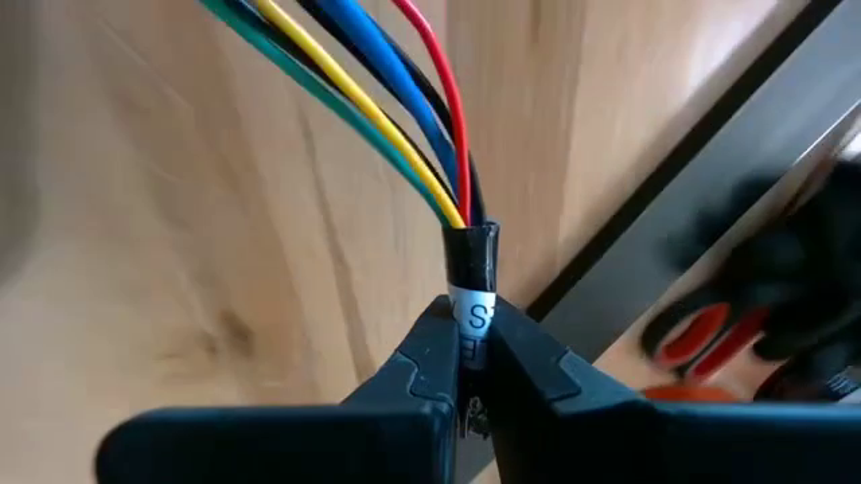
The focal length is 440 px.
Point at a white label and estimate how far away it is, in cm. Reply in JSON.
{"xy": [474, 303], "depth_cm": 8.5}
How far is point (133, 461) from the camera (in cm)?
3.4
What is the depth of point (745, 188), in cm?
18.4
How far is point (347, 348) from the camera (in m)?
0.172
